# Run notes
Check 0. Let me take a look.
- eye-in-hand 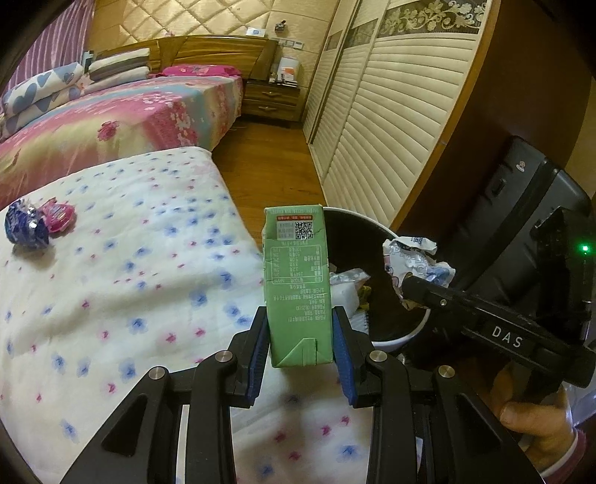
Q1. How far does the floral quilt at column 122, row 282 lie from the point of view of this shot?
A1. approx. 141 mm

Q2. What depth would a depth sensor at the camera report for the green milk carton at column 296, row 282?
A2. approx. 110 mm

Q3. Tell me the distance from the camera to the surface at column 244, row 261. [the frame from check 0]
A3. approx. 191 mm

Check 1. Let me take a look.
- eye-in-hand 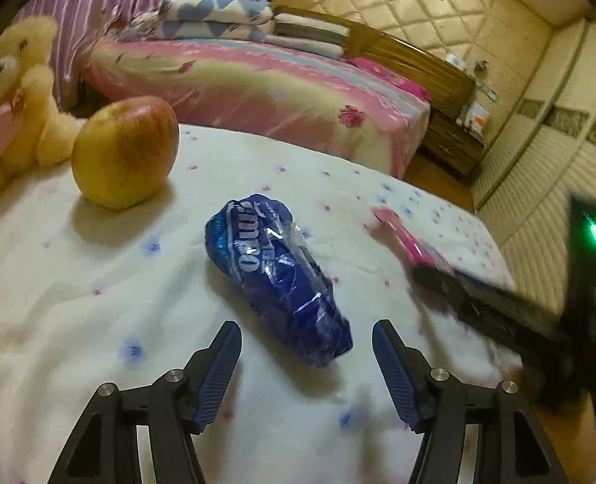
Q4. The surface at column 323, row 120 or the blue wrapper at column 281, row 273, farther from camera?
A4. the surface at column 323, row 120

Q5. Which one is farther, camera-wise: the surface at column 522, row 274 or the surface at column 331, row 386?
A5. the surface at column 522, row 274

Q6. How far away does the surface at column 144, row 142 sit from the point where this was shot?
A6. approx. 137 mm

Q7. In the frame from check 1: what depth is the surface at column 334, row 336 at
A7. approx. 110 mm

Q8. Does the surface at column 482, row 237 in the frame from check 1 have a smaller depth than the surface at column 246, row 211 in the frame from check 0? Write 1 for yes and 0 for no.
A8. 1

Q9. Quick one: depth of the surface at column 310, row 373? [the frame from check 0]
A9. approx. 140 mm

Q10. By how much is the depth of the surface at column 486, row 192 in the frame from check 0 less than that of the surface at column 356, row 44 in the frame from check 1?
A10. 1345 mm

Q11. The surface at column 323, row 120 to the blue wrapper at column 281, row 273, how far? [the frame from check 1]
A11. approx. 465 mm

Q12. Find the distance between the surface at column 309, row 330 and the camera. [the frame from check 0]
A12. approx. 105 mm

